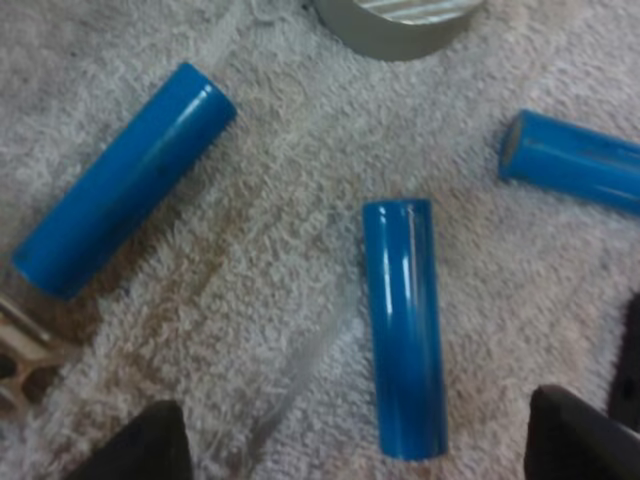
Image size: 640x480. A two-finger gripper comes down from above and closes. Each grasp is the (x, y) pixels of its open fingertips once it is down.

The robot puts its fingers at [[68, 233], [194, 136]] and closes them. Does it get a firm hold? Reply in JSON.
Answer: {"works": false, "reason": "too_narrow"}

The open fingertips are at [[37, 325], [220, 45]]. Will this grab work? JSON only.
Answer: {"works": true}

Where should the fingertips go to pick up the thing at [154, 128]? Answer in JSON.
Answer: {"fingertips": [[70, 132], [193, 235]]}

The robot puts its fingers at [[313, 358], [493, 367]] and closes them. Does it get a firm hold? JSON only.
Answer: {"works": true}

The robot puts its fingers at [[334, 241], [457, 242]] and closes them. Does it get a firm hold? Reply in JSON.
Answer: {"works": true}

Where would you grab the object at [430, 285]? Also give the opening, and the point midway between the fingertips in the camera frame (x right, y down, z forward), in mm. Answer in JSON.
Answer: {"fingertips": [[325, 331], [475, 318]], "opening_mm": 40, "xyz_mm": [18, 20, 162]}

